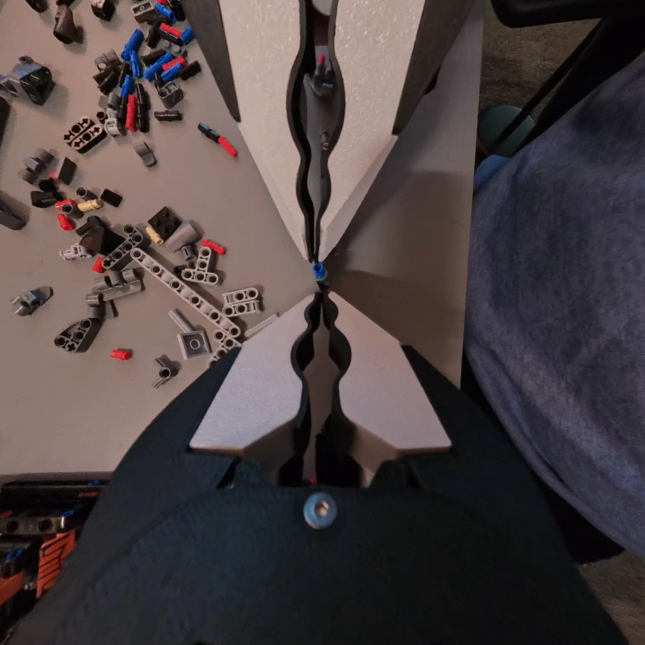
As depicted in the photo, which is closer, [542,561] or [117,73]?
[542,561]

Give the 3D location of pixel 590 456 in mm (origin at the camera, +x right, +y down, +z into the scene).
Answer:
(159, 80, 161)

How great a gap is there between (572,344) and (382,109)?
17.1 centimetres

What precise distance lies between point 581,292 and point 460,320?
2.57 inches

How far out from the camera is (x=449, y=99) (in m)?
0.195

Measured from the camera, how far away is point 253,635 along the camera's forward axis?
0.037m

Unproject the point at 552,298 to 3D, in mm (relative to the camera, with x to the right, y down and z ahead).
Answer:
(146, -15, 172)

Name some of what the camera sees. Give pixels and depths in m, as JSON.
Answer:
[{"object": "blue pin", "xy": [318, 270], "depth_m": 0.138}, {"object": "grey table", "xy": [104, 419], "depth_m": 0.169}]

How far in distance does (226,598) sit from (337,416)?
0.043 m

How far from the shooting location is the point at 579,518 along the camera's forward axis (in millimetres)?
235

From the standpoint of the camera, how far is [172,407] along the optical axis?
2.88 inches

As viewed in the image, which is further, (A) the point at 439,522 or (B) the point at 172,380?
(B) the point at 172,380

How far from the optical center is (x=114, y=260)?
0.565 feet

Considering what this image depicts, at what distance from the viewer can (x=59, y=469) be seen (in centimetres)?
16.6

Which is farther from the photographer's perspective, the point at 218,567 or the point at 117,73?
the point at 117,73

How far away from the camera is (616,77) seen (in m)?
0.188

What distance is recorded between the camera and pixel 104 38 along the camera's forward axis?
193 millimetres

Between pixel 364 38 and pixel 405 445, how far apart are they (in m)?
0.117
